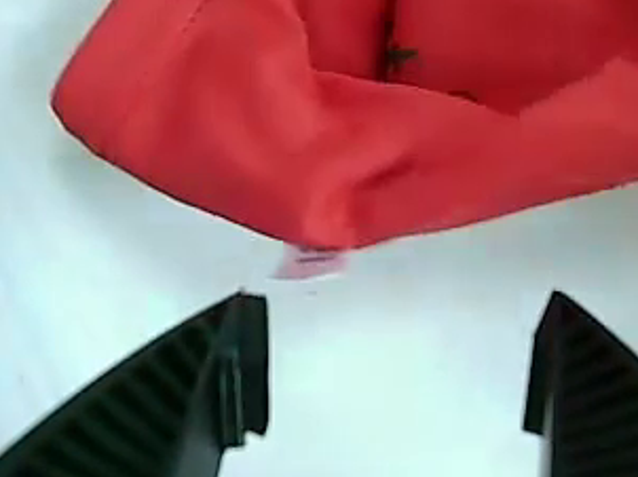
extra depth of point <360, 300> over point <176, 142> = 4 cm
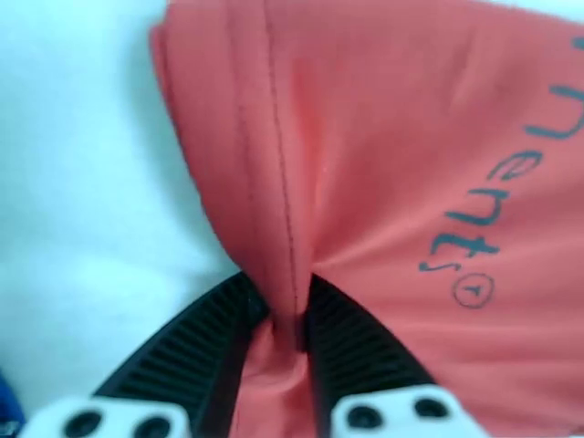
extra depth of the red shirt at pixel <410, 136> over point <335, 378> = 3 cm
